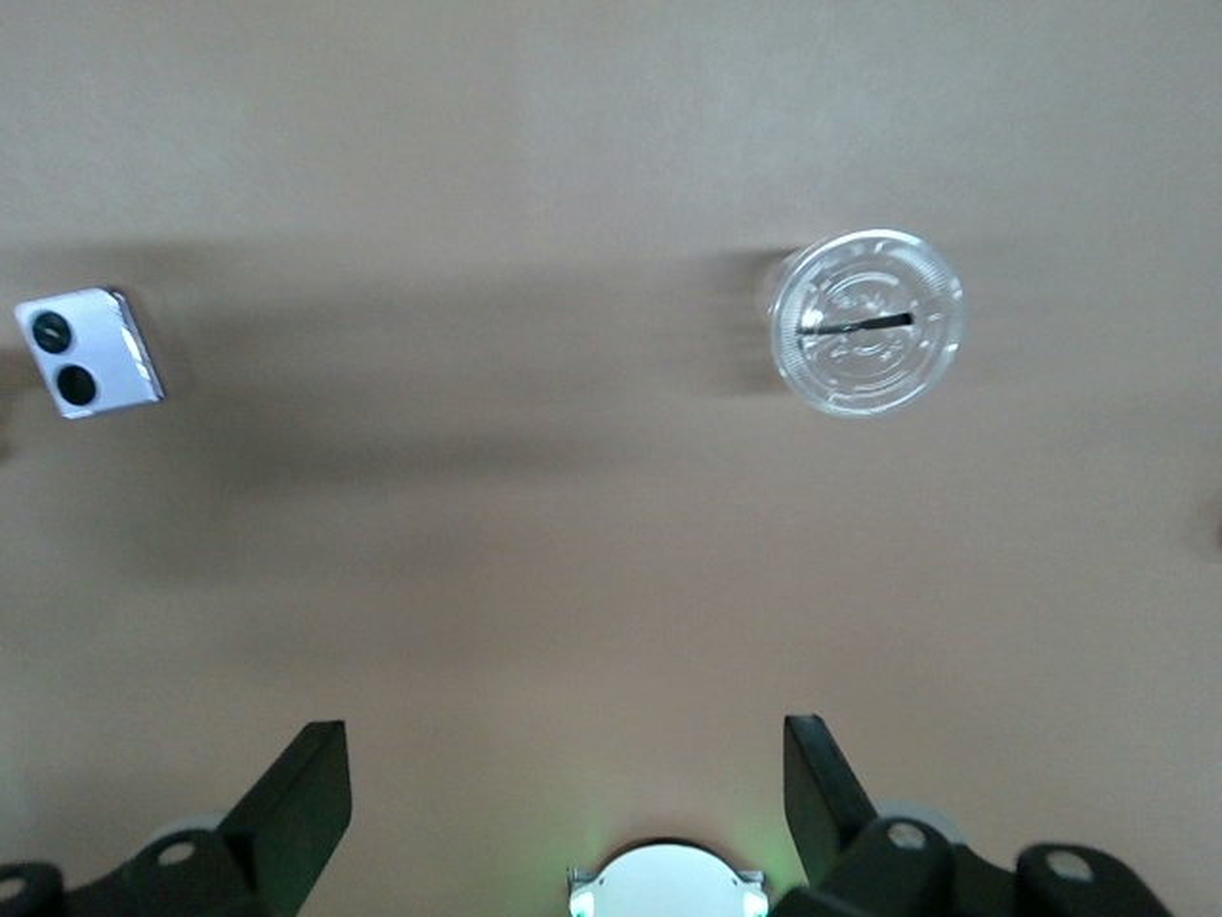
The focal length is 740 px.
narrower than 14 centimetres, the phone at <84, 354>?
Yes
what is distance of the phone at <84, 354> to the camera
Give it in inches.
21
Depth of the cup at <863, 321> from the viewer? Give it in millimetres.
382
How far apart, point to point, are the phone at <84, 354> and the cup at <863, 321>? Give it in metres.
0.53
